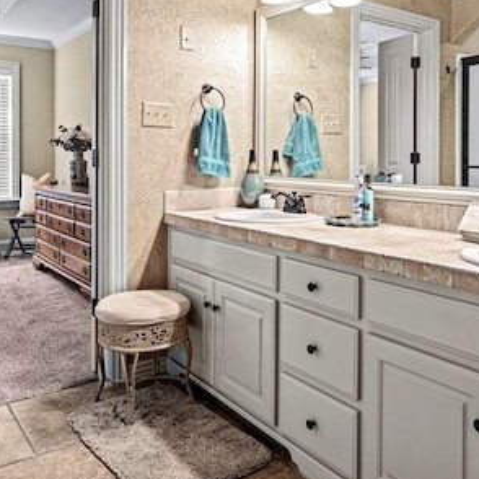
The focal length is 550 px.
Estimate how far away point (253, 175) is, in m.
2.973
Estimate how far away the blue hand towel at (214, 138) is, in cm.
287.7
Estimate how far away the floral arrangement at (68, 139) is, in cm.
506.6
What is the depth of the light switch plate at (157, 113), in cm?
277.3
